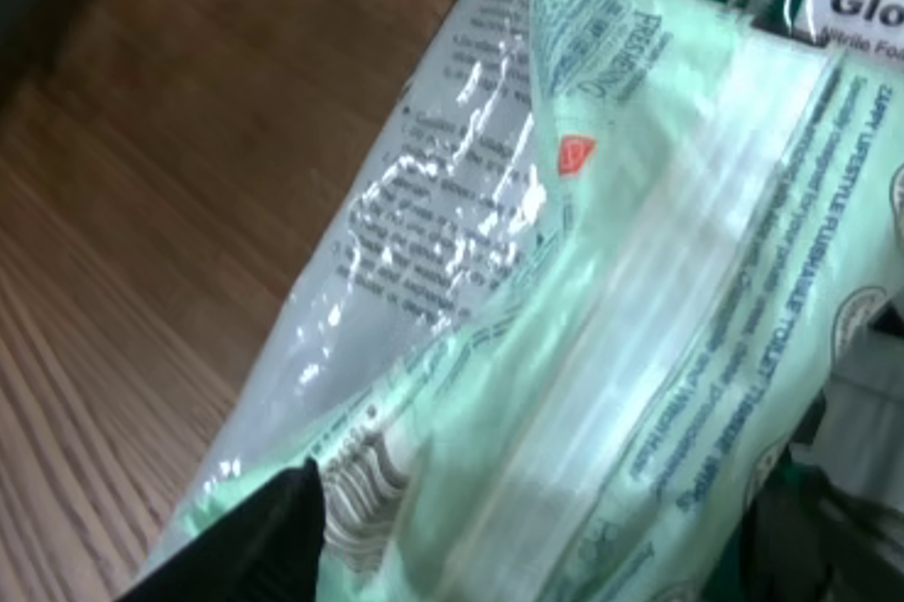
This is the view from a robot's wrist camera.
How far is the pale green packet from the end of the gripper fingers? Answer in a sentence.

The gap from the gripper tips to the pale green packet is around 0.6 centimetres.

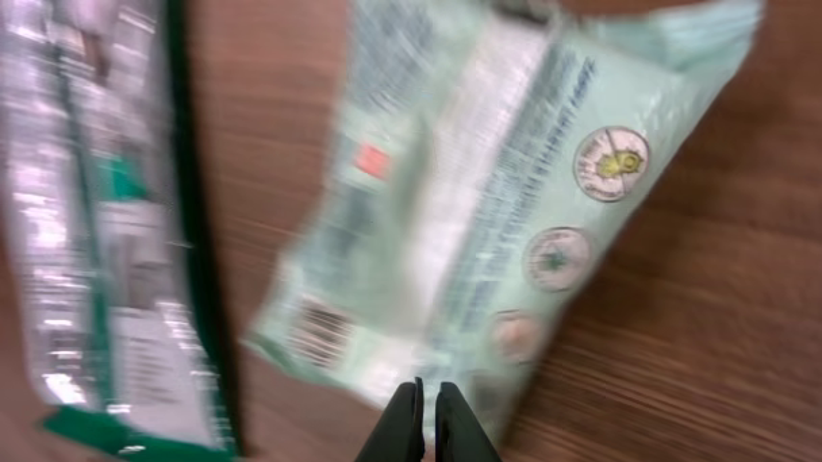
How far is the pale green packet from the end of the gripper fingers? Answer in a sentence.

The gap from the gripper tips to the pale green packet is around 6.9 centimetres.

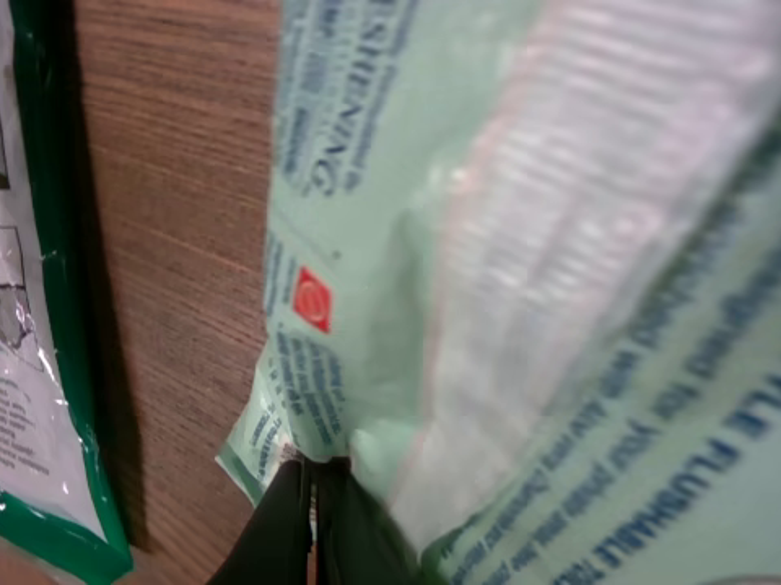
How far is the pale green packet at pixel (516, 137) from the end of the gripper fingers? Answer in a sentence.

The gap from the gripper tips to the pale green packet at pixel (516, 137) is around 6.7 centimetres.

